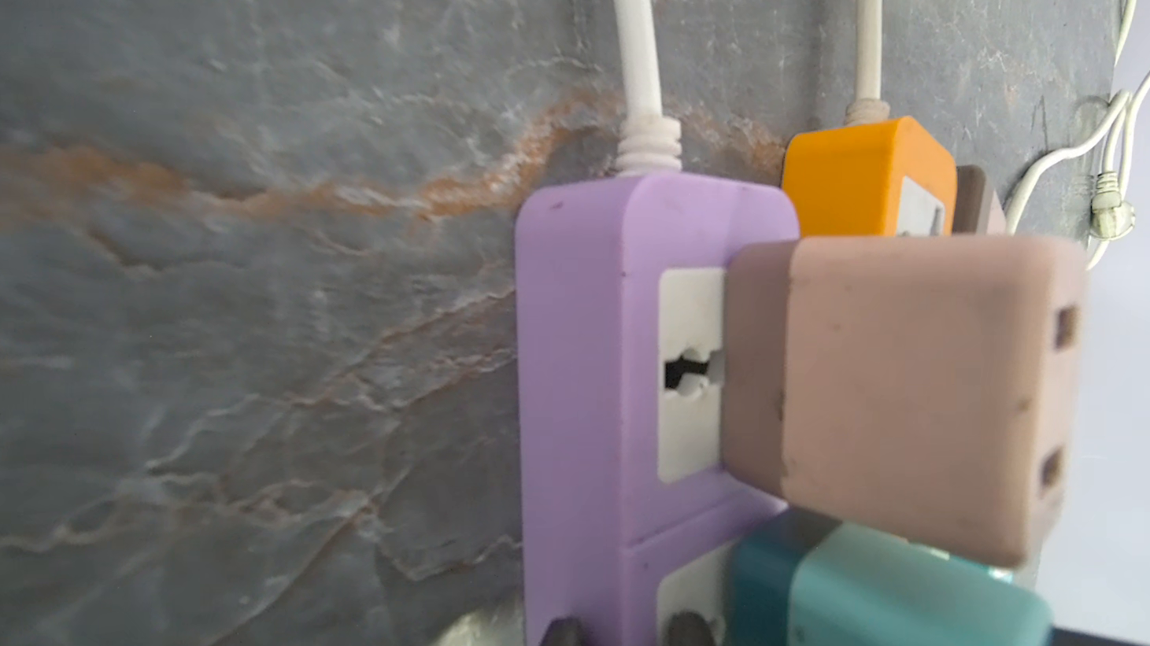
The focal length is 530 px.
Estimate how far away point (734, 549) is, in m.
0.098
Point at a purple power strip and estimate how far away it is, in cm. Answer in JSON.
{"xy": [615, 529], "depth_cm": 8.4}
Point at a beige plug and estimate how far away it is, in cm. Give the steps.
Position in the image: (899, 348)
Endpoints: (885, 530), (908, 238)
Span in pixels = √((908 - 885)² + (530 - 238)²) = 293 px
Actual span ≈ 3.7 cm
Depth = focal length · actual span / span in pixels = 530 · 3.7 / 293 = 6.7 cm
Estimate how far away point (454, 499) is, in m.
0.099
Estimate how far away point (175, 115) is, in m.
0.068
